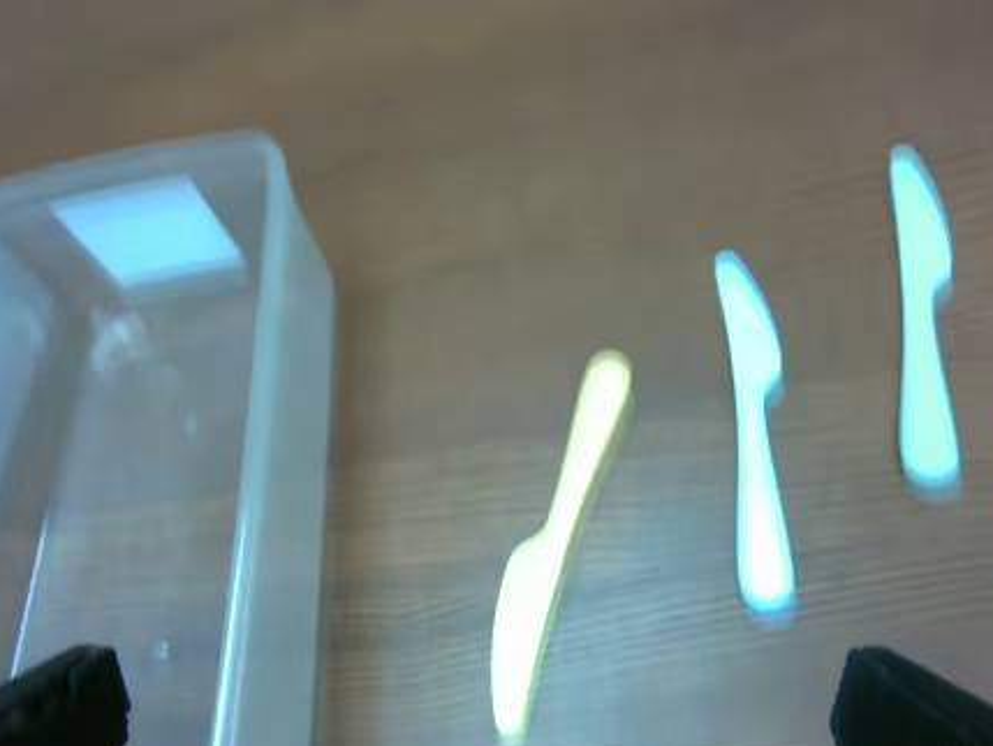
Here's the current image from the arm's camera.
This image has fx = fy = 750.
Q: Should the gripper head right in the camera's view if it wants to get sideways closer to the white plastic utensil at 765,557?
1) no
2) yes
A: 2) yes
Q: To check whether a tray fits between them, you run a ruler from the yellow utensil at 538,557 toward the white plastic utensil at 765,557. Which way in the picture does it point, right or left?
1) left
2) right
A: 2) right
